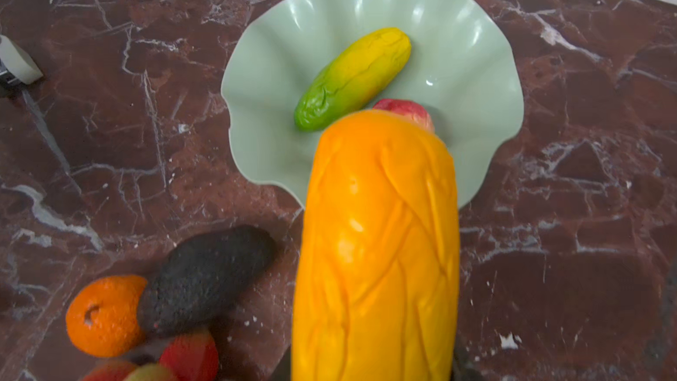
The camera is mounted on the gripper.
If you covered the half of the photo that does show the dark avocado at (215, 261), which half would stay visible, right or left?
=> Right.
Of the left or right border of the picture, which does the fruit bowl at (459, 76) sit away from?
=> Left.
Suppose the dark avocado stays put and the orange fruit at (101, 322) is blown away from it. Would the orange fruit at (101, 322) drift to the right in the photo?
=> No.
